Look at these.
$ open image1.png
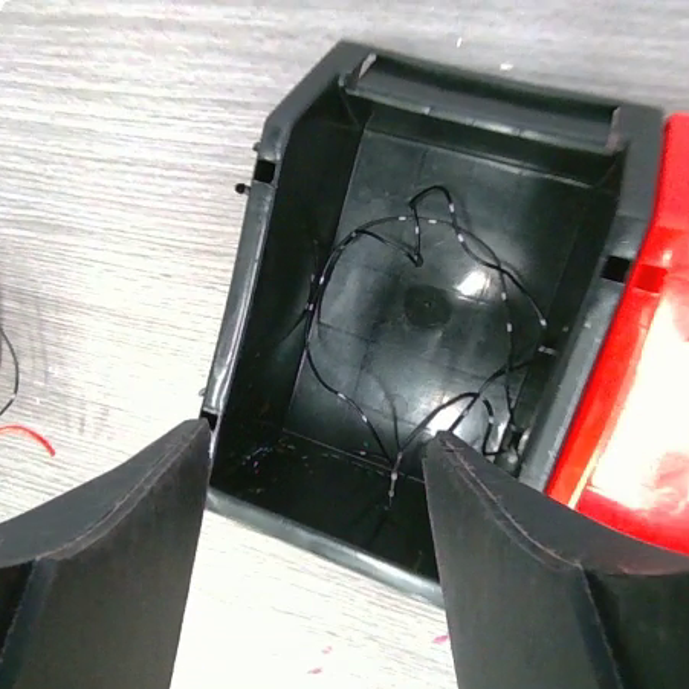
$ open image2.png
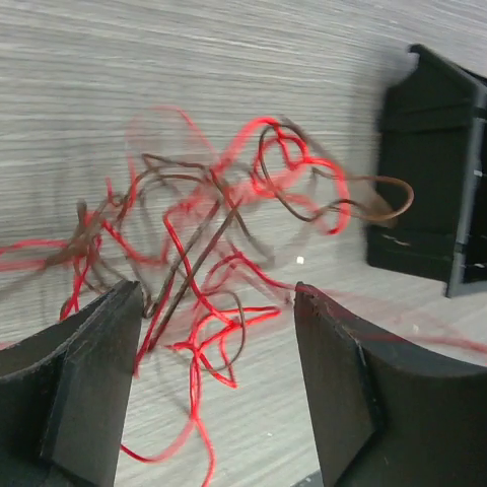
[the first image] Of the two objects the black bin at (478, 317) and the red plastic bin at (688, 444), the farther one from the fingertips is the red plastic bin.
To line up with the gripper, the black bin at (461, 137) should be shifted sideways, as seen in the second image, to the left.
